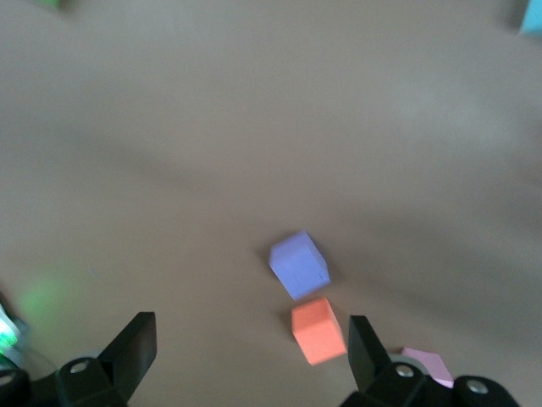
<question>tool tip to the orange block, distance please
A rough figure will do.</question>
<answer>Around 32 centimetres.</answer>
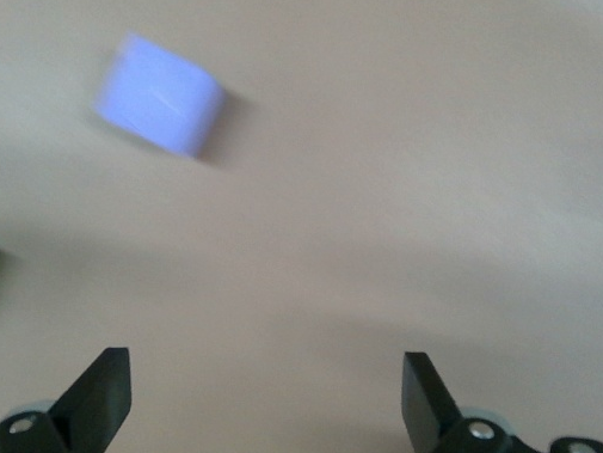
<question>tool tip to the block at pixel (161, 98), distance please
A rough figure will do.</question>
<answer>Around 21 centimetres.</answer>
